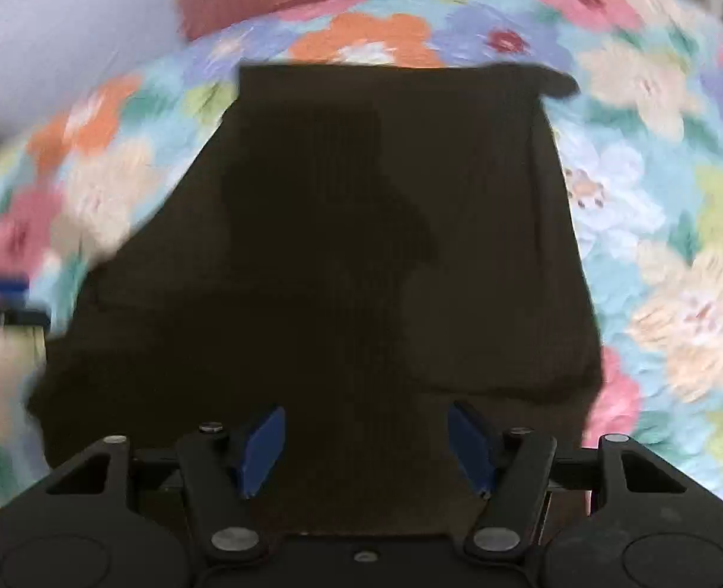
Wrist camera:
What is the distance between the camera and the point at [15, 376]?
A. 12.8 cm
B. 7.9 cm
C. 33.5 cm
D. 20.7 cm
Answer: C
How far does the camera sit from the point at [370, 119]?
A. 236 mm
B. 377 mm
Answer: B
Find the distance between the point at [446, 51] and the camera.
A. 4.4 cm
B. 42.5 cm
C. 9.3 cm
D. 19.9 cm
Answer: B
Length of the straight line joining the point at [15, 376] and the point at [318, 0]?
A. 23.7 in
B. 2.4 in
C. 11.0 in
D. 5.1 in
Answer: A
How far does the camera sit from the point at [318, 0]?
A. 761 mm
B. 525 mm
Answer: B
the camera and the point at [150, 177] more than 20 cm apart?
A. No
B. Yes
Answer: B
